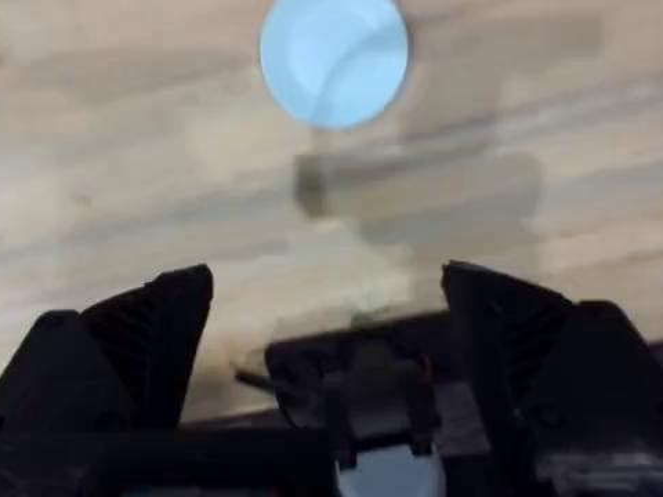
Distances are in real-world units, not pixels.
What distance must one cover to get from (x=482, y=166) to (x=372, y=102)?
106 millimetres

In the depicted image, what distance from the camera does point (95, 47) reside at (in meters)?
0.402

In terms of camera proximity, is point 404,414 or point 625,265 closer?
point 404,414

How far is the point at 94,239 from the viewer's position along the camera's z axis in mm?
448

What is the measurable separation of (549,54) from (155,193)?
13.39 inches

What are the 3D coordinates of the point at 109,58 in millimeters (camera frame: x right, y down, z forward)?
(-179, -154, 404)

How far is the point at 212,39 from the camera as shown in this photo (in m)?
0.397

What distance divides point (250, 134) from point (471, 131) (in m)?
0.181

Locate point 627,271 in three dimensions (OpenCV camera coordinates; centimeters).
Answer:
(25.5, 2.0, 43.9)

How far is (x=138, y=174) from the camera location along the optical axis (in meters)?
0.430

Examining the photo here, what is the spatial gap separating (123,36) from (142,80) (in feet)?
0.118

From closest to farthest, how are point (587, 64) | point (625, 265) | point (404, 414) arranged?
1. point (404, 414)
2. point (587, 64)
3. point (625, 265)

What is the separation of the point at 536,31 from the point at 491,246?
0.174 metres

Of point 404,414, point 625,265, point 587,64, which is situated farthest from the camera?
point 625,265

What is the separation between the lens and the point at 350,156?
1.377ft

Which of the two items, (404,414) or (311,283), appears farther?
(311,283)

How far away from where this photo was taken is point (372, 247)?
442 mm

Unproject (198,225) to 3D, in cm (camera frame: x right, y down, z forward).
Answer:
(-11.7, -2.0, 44.1)

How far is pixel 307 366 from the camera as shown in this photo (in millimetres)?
459

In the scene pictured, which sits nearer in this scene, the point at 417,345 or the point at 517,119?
the point at 517,119

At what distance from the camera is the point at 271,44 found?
392 mm

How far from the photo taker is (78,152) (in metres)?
0.427

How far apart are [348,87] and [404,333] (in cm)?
21.6
